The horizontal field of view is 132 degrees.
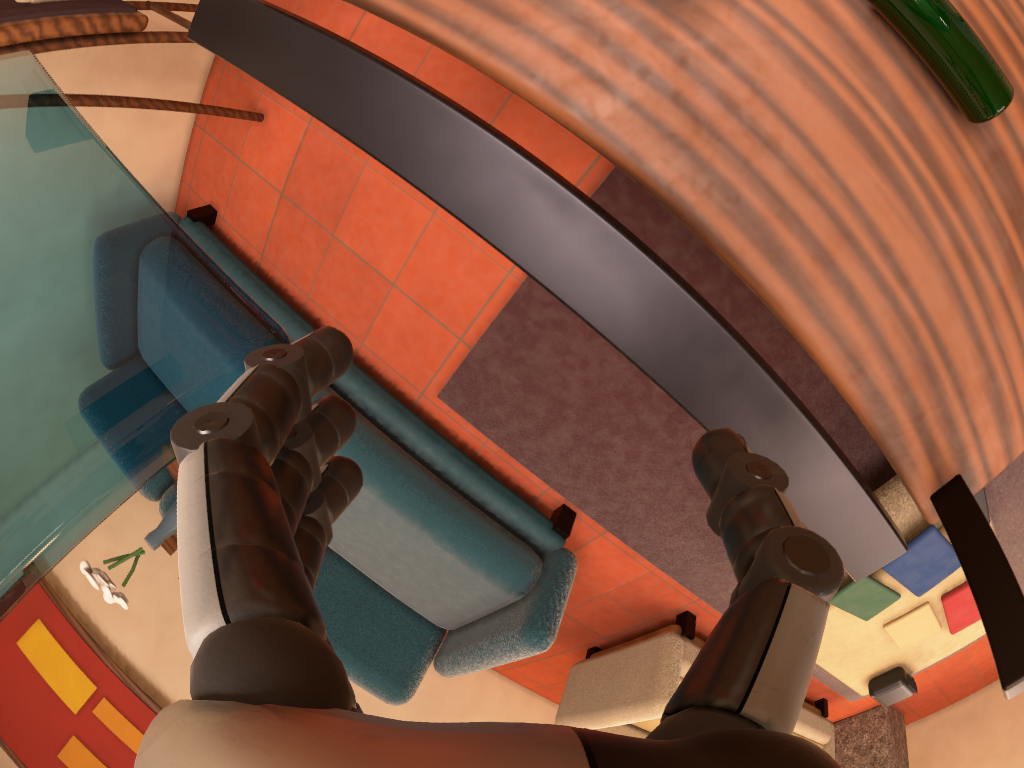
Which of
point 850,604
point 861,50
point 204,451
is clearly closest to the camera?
point 204,451

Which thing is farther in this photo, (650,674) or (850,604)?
(650,674)

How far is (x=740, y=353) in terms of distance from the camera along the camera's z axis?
367mm

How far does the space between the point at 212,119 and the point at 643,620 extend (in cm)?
301.4

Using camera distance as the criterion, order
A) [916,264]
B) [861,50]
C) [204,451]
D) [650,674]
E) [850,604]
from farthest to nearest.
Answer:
[650,674], [850,604], [916,264], [861,50], [204,451]

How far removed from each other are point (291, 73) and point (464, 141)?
0.770ft

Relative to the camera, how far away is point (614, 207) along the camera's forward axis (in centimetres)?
109.2

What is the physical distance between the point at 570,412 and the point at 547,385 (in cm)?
11.9

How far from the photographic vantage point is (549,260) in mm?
387

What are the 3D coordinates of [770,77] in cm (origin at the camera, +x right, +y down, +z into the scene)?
(22.3, -26.5, 27.4)

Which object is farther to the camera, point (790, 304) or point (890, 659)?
point (890, 659)

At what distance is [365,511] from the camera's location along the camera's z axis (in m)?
1.455

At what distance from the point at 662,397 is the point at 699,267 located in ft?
1.365

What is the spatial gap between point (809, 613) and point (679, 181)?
37.6 cm

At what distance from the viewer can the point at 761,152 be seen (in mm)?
311

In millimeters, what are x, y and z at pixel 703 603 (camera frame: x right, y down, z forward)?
(867, 994, 1719)

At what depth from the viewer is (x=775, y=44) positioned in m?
0.256

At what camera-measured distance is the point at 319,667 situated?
3.7 cm

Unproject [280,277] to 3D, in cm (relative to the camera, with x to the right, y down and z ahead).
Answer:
(-94.1, -43.3, 160.7)

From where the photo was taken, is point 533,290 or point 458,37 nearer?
point 458,37

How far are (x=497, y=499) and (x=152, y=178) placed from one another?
2.052 metres

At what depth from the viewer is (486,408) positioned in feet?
5.069

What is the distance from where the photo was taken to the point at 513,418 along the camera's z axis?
1.528 meters
